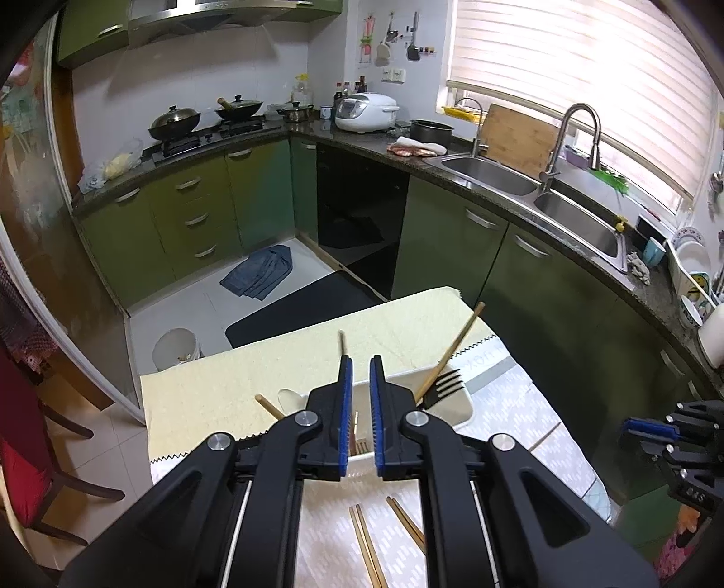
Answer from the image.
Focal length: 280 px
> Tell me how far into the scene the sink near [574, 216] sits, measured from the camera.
83.0 centimetres
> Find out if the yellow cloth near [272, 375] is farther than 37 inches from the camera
no
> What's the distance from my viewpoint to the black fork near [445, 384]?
23.7 centimetres
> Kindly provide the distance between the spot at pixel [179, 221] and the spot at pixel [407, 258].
121.9 centimetres
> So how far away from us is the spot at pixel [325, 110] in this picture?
160.8 centimetres
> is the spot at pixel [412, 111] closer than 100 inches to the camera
yes
